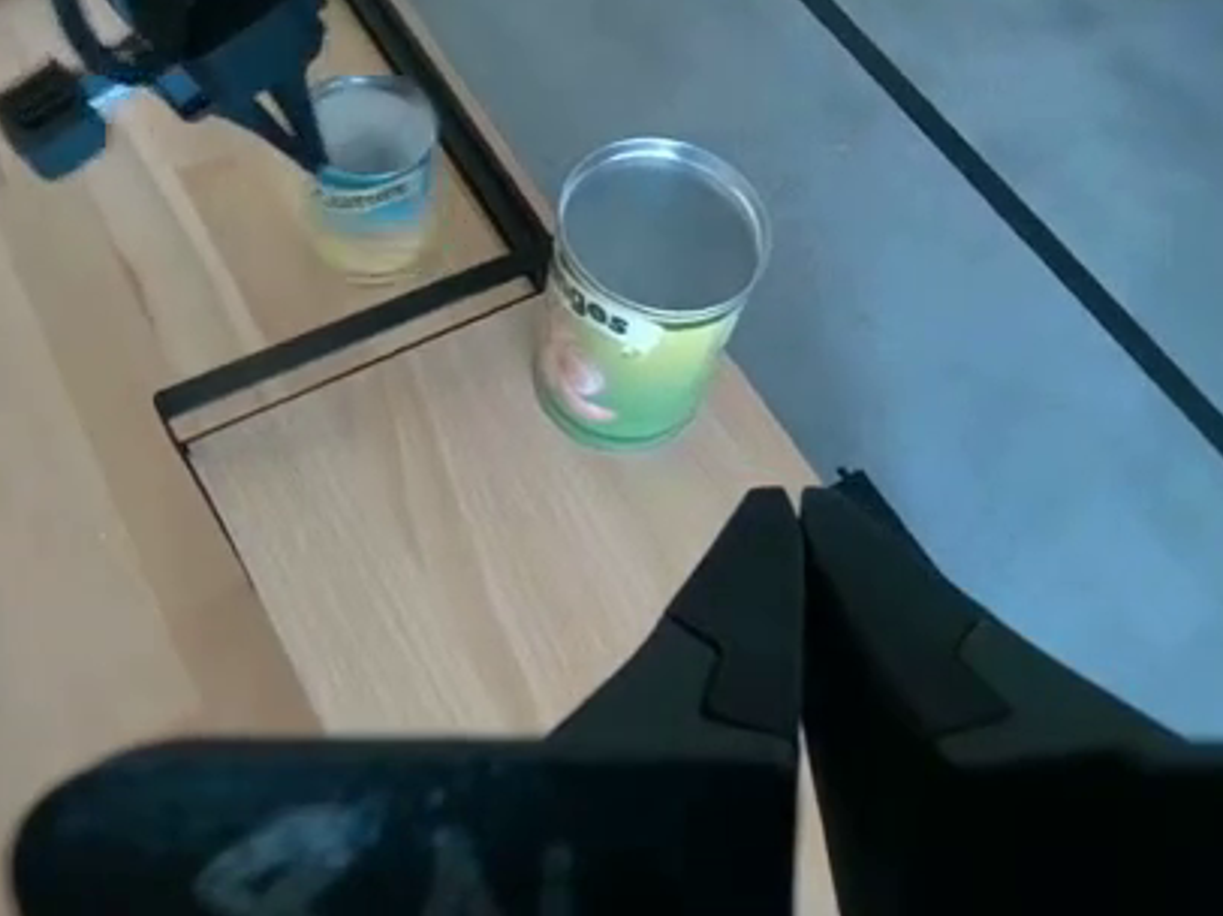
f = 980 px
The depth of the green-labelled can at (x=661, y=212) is 314 millimeters.
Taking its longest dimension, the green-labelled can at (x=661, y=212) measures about 113 millimeters.
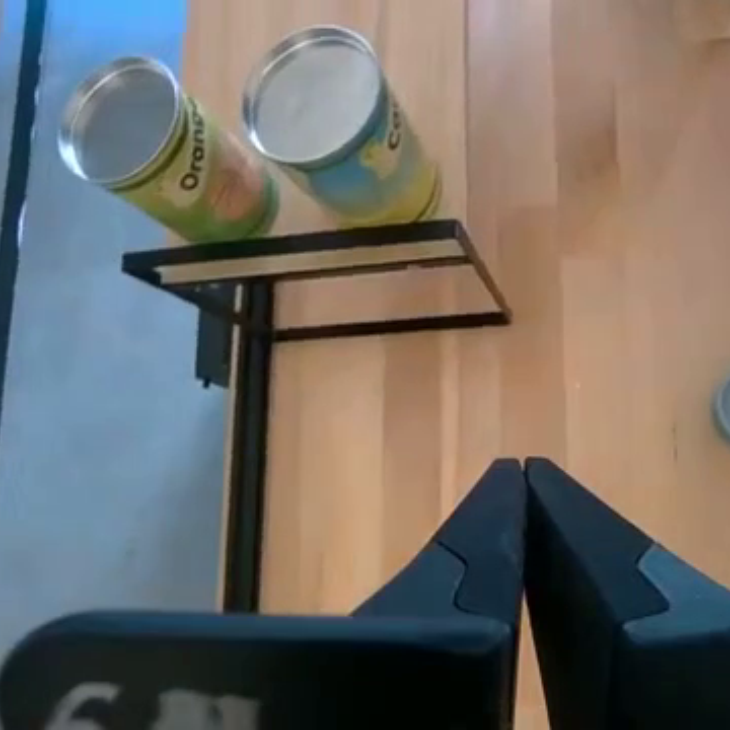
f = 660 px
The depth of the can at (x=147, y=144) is 315 millimeters.
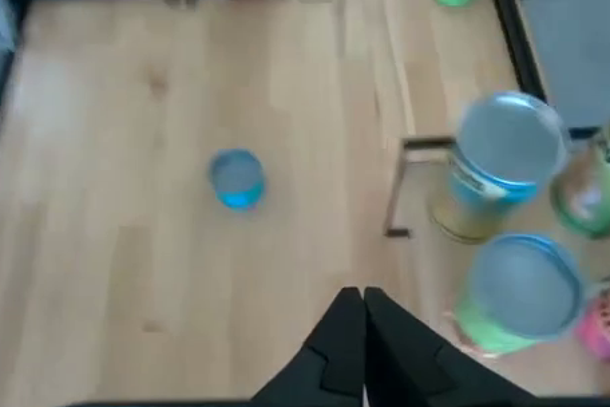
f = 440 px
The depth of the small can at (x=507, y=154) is 265 millimeters.
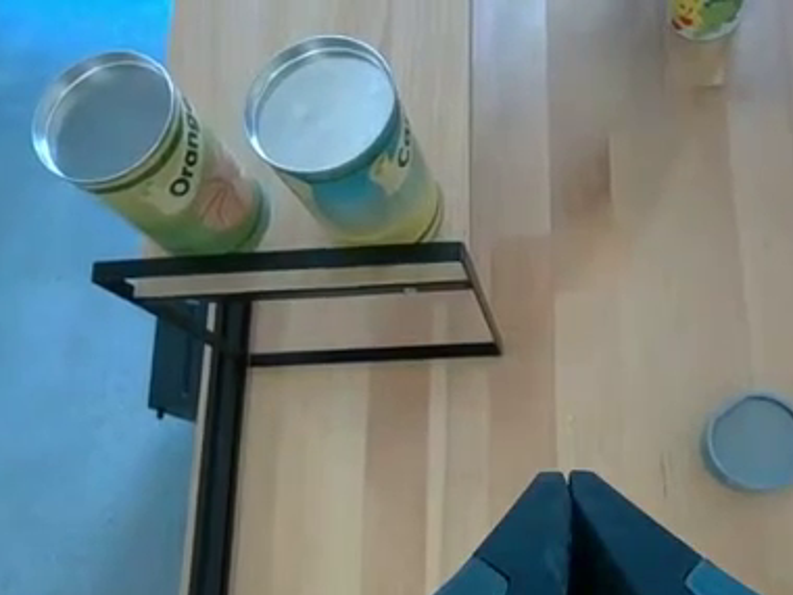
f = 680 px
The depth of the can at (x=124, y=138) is 302 millimeters.
